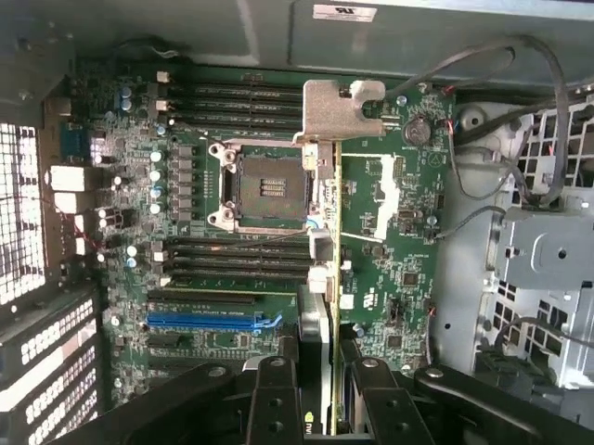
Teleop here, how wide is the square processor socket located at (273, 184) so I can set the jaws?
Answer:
roughly 5.5 cm
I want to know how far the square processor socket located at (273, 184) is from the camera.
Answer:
roughly 29.6 cm
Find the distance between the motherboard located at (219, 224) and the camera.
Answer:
roughly 29.9 cm
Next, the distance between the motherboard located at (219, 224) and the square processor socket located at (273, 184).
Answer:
roughly 5.5 cm
